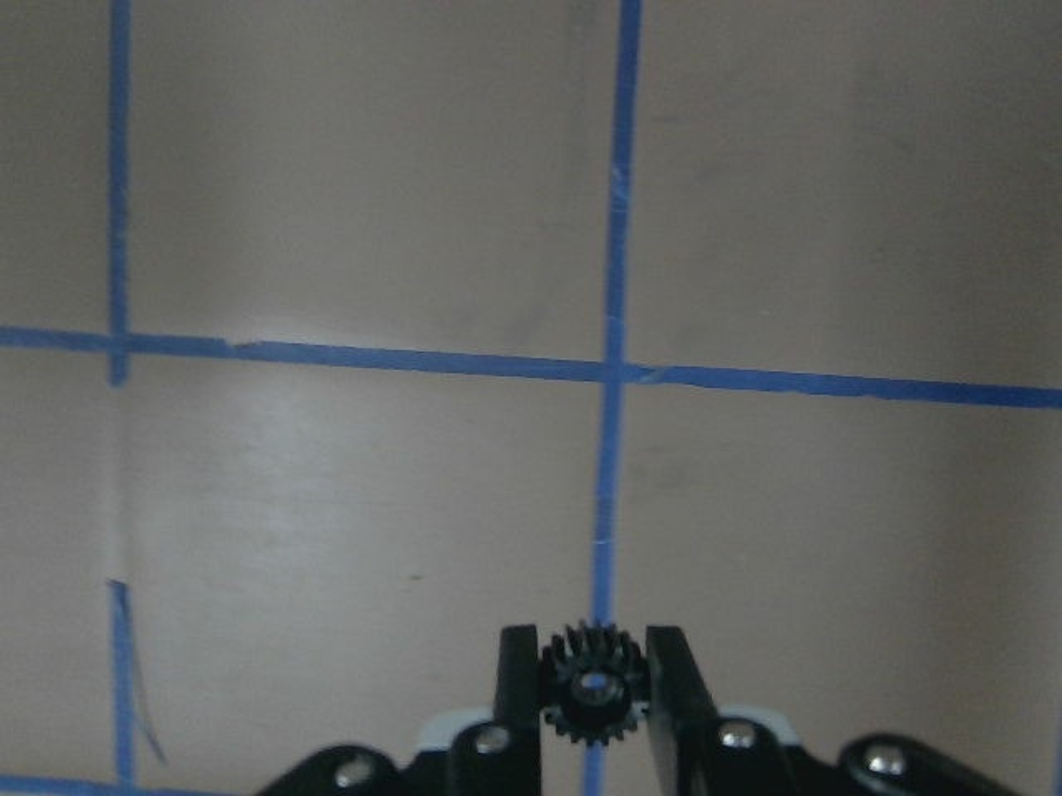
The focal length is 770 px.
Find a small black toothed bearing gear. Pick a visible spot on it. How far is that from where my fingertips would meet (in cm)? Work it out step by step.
Where the fingertips would meet: at (591, 675), depth ≈ 16.0 cm
Small black toothed bearing gear: at (591, 664), depth ≈ 13.9 cm
Ahead = object depth - fingertip depth = 13.9 - 16.0 = -2.1 cm
Right of the fingertips ≈ -0.1 cm
Down from the fingertips ≈ -1.0 cm
Distance = sqrt(ahead^2 + right^2 + down^2) = sqrt((-2.1)^2 + (-0.1)^2 + (-1.0)^2) = 2.3 cm
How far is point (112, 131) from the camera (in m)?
0.37
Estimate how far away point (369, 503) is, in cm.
38.6
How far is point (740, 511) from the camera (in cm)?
38.0
